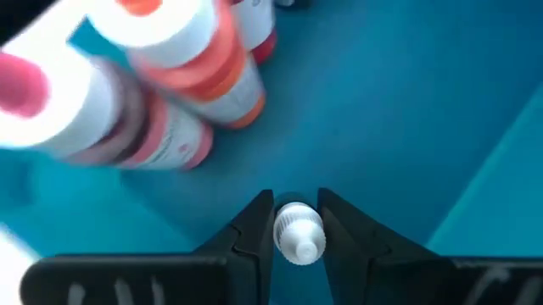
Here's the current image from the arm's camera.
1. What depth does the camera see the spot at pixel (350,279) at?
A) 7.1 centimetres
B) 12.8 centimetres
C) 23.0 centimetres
A
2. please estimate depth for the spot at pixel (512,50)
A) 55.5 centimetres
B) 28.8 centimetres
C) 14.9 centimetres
C
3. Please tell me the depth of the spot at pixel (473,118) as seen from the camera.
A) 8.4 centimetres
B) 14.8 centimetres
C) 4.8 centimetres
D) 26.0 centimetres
B
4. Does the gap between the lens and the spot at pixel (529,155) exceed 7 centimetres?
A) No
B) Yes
B
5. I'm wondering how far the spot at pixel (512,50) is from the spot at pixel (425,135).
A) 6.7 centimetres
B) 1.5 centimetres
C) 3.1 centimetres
A
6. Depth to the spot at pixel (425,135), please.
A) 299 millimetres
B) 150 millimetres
B
